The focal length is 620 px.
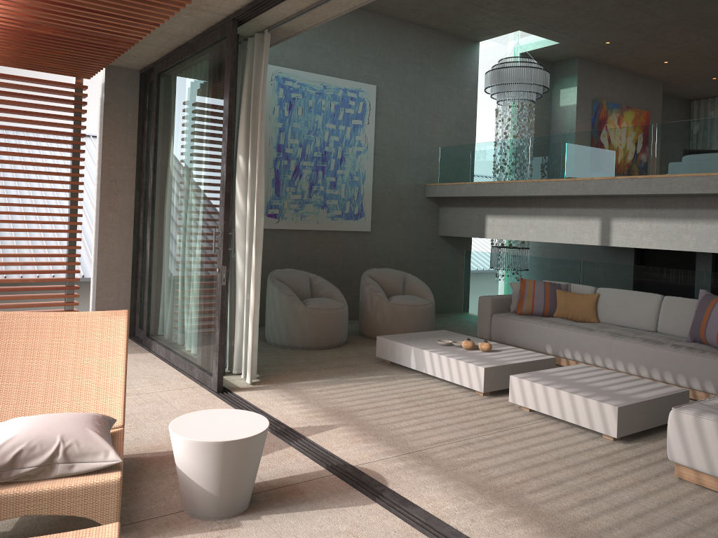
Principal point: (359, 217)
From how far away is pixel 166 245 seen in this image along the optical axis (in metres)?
5.97

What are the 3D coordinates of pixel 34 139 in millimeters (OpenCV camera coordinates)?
(-3311, -797, 6326)

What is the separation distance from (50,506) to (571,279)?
688cm

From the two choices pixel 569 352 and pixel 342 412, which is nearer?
pixel 342 412

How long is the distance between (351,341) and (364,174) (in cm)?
253

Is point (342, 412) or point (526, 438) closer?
point (526, 438)

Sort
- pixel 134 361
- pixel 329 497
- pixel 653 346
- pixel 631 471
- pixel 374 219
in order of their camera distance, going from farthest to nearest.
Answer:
pixel 374 219 → pixel 134 361 → pixel 653 346 → pixel 631 471 → pixel 329 497

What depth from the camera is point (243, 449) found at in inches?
111

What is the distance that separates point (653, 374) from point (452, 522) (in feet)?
10.7

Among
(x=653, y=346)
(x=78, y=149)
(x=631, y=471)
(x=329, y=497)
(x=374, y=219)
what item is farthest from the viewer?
(x=374, y=219)

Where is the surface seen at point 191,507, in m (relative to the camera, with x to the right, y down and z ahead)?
(-0.77, 1.34, 2.86)

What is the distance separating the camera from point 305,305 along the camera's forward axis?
6636 mm

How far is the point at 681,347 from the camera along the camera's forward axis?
527cm

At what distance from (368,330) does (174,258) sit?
8.34 feet

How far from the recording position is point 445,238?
31.3ft

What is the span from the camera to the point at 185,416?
3.08 meters

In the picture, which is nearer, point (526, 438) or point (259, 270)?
point (526, 438)

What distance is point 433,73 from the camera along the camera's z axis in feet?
30.6

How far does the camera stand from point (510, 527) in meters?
2.85

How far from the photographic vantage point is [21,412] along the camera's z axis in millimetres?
3108

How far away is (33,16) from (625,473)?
497cm

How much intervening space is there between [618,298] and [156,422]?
4.72 meters

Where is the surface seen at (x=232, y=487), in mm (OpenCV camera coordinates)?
(-580, 1243, 2840)
